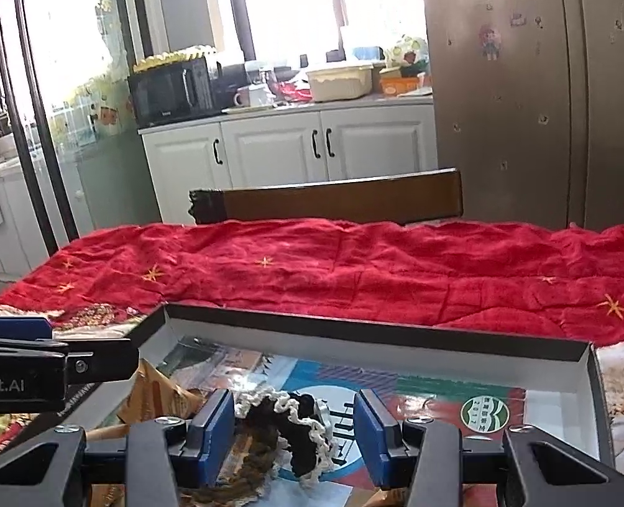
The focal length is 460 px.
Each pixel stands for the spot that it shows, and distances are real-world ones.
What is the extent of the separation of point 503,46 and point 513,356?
109.7 centimetres

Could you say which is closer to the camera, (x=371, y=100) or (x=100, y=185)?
(x=371, y=100)

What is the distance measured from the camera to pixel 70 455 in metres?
0.069

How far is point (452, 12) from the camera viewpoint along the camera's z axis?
1.085 m

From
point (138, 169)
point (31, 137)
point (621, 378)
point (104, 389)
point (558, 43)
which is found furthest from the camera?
point (138, 169)

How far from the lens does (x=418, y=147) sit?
1.620 meters

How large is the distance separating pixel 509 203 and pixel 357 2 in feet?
4.057

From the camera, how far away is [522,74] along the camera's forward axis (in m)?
1.091

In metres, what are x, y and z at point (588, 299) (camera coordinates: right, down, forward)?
(0.230, 0.034, 0.335)

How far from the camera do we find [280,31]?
208.2cm

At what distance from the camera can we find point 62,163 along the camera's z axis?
178.1 centimetres

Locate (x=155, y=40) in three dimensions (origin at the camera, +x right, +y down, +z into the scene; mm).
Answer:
(-803, -1125, 2143)

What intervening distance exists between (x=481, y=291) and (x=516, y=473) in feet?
1.100

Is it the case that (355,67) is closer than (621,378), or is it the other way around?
(621,378)

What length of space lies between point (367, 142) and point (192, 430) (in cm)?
166.8

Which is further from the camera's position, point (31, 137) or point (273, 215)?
point (31, 137)

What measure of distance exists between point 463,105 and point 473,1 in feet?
0.983

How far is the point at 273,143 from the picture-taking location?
1817mm

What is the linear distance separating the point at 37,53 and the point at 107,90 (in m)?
0.444

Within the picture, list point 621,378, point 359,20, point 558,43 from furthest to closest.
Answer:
point 359,20, point 558,43, point 621,378

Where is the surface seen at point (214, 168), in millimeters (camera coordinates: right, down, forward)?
(-421, -372, 1962)

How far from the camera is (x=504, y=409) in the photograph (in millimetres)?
245

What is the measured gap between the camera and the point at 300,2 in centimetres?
198.4
